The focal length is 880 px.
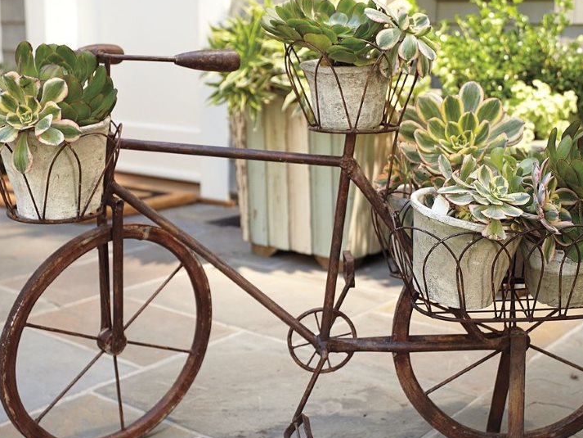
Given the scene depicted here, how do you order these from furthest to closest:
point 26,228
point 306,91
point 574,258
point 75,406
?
1. point 26,228
2. point 306,91
3. point 75,406
4. point 574,258

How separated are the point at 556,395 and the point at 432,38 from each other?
1.62 metres

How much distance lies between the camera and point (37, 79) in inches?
74.4

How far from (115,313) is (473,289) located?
3.05 ft

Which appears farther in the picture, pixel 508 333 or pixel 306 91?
pixel 306 91

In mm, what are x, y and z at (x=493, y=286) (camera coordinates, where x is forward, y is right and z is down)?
(1771, 407, 137)

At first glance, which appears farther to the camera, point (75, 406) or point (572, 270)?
point (75, 406)

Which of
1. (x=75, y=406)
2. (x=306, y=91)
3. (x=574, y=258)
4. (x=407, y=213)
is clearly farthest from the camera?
(x=306, y=91)

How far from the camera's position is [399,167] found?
6.98 ft

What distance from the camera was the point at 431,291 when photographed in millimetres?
1833

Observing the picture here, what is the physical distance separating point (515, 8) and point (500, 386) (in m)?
1.90

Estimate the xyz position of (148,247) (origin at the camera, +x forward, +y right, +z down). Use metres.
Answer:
(4.30, -0.70, 0.14)

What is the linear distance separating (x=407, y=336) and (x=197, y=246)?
56cm

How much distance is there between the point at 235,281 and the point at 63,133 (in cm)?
58

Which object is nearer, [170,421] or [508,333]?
[508,333]

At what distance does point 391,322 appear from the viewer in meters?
3.26

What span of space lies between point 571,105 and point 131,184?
2.91 meters

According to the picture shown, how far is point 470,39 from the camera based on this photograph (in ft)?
11.9

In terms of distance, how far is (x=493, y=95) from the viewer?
141 inches

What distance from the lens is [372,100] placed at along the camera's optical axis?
6.48 ft

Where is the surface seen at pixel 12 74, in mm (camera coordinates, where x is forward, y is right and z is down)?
(1843, -581, -301)

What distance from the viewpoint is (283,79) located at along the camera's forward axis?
369cm

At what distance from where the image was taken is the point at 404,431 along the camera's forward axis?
7.91 feet
